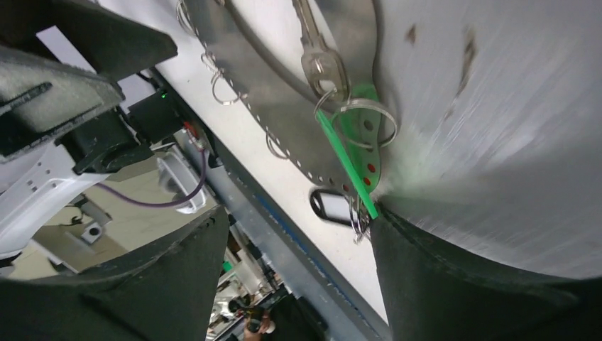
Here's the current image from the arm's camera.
pixel <581, 261> depth value - 7.8 centimetres
pixel <395, 224> range from camera - 11.1 centimetres
pixel <586, 241> distance from pixel <395, 224> - 5.1 centimetres
pixel <37, 190> depth - 38.3 centimetres
line length pixel <37, 190> to pixel <581, 261> - 50.7 centimetres
pixel <62, 264> → pixel <587, 287> length - 89.5 centimetres
estimated depth of pixel <586, 241> - 7.4 centimetres
